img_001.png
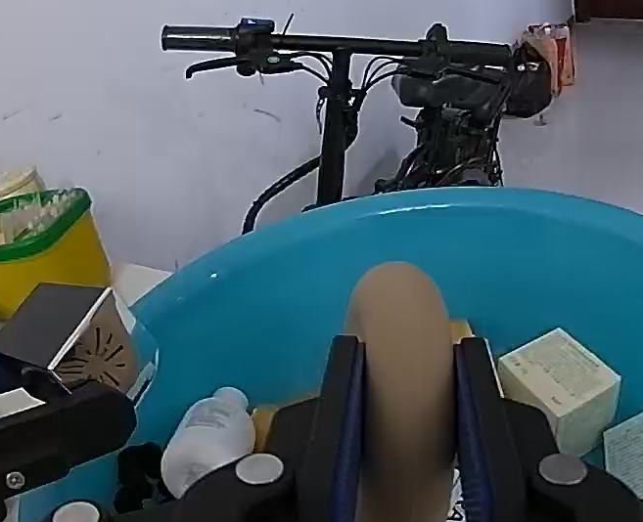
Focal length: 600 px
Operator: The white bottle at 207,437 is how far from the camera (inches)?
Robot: 10.6 in
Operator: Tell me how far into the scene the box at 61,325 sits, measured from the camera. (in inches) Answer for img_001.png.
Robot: 6.0 in
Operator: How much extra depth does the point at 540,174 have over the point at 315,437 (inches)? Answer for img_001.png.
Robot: 78.9 in
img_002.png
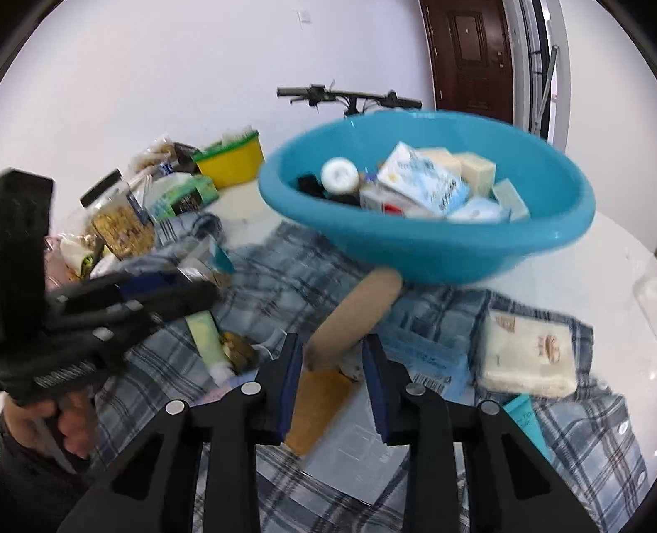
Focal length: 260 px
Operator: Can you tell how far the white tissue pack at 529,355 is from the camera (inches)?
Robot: 4.7 in
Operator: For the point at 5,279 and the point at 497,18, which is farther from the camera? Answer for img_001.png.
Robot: the point at 497,18
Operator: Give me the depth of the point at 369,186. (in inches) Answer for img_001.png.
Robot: 66.9 in
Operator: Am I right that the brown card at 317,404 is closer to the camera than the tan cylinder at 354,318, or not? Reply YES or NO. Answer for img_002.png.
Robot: NO
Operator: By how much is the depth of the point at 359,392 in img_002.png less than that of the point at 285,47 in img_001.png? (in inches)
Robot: 25.0 in
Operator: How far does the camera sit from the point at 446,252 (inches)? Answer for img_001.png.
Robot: 14.3 in
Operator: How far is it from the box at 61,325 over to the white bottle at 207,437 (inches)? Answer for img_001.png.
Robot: 5.3 in
